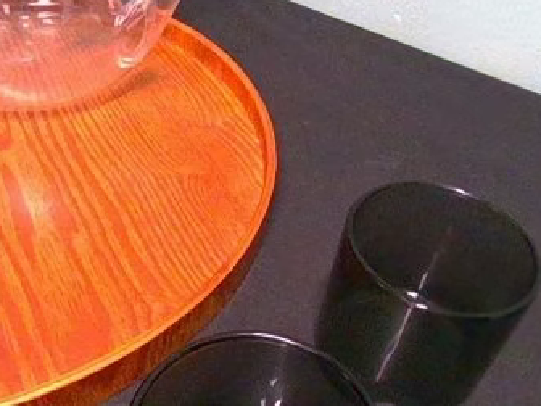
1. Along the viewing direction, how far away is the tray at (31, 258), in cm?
Depth: 25.9 centimeters.
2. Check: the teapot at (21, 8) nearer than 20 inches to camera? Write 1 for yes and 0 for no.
1
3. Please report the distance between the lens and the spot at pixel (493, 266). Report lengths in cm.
23.6 centimeters.
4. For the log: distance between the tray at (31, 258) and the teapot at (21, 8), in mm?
approx 124 millimeters
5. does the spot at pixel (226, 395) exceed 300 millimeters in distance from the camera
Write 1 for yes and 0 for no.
0
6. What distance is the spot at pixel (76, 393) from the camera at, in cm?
The depth is 20.5 centimeters.
